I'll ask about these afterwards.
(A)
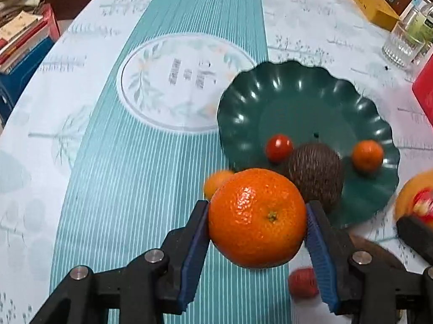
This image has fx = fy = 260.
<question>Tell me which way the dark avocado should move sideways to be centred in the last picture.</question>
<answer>left</answer>
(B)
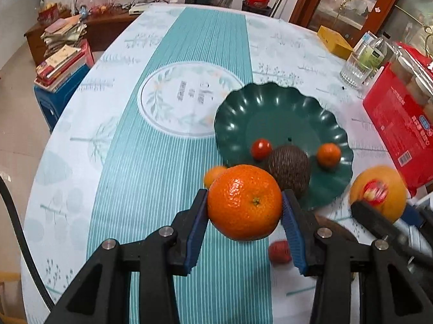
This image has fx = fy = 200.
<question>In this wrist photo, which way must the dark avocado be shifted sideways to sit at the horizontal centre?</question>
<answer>left</answer>
